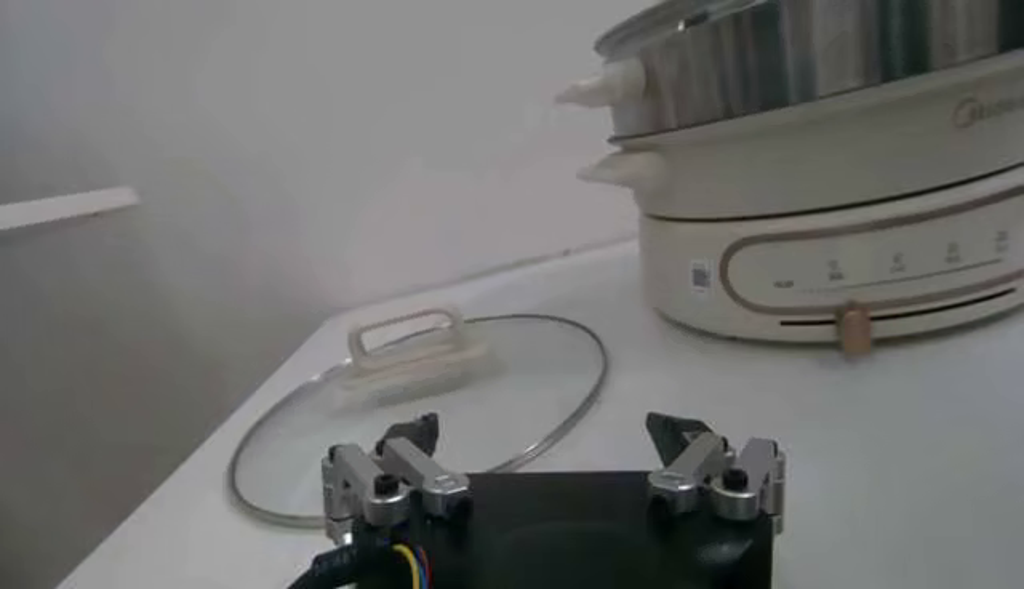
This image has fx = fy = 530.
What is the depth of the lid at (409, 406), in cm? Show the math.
Actual span ≈ 29.0 cm
Endpoints: (232, 459), (602, 349)
Apparent span = √((602 - 232)² + (459 - 349)²) = 386 px
Depth = focal length · actual span / apparent span = 530 · 29.0 / 386 = 39.8 cm
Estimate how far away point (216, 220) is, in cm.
72.7
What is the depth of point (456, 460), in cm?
31.5
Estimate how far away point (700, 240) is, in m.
0.348
